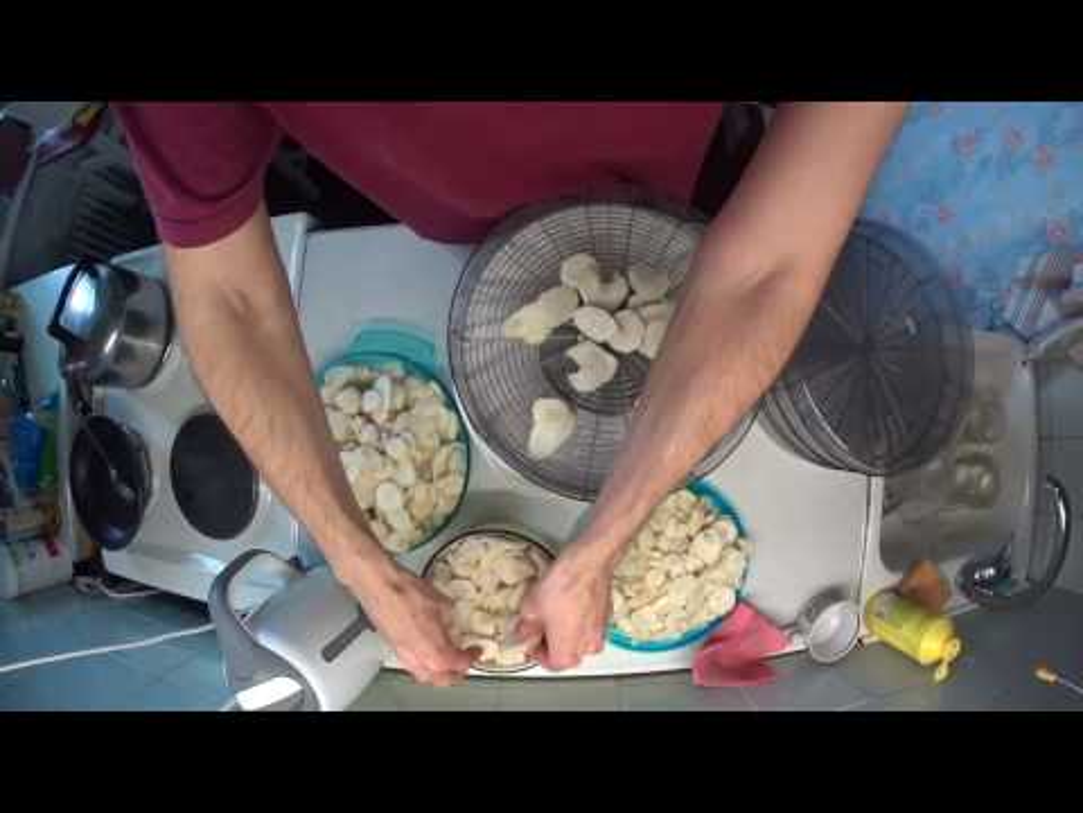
> From the camera's point of view, which is nearer: the green plastic bowl at <411, 362> or the sliced jerusalem artichoke at <542, 315>?
the sliced jerusalem artichoke
> I need the width of the stainless steel pot.
16.3 cm
> Quick check: how far is the sliced jerusalem artichoke at <542, 315> from the stainless steel pot at <111, 326>?
59.0 cm
